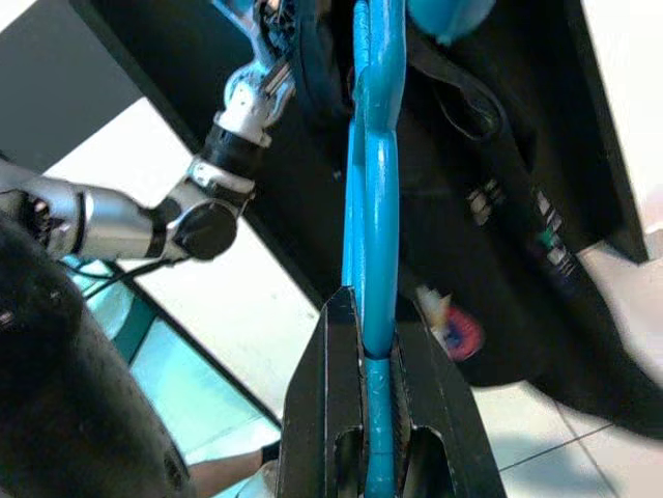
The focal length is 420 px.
Operator: Give the 3D distance separating the point at (368, 127) and the point at (68, 254). Report lengths in metres. Leave out the unit.
Robot: 0.338
Operator: Give the 3D distance separating the point at (451, 460) and the point at (639, 228). Report lengths in metres. Leave out the unit.
Robot: 1.222
Operator: Give the 3D distance separating the point at (259, 148) and the point at (154, 242). Report lengths in metres. Leave out the unit.
Robot: 0.129
